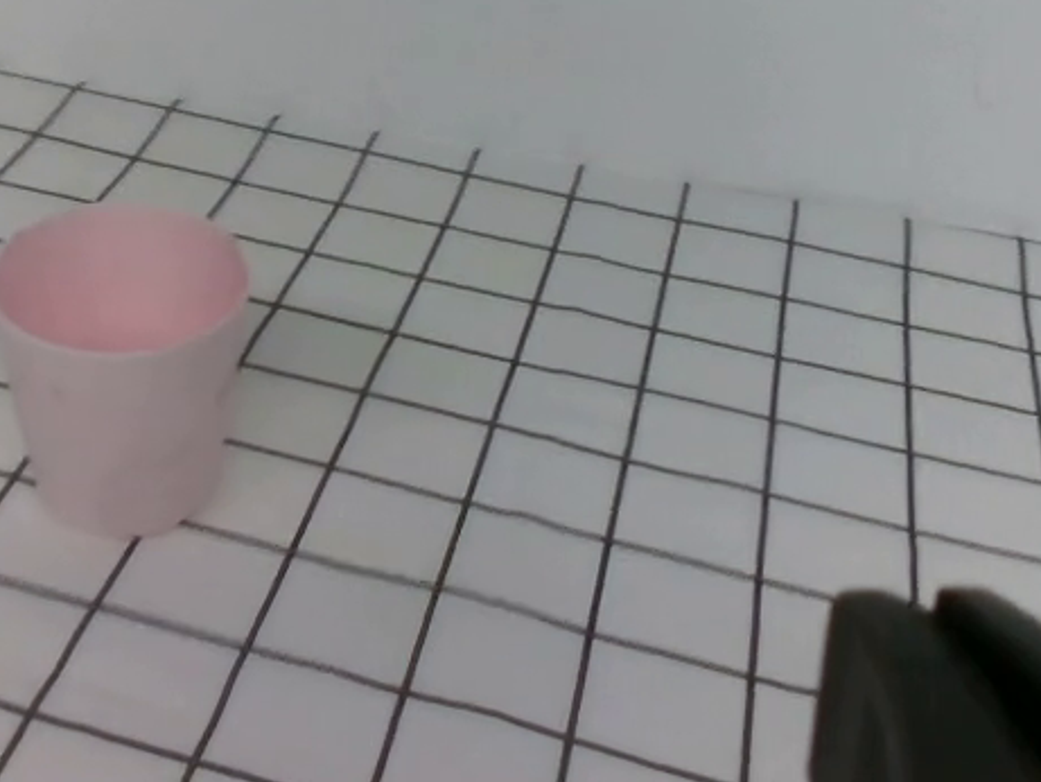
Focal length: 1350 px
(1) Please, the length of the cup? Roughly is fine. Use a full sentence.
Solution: At its longest, the cup measures roughly 0.10m.
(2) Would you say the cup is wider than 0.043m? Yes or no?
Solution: yes
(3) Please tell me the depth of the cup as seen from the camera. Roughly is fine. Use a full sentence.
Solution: The image puts the cup at a depth of 0.44m.
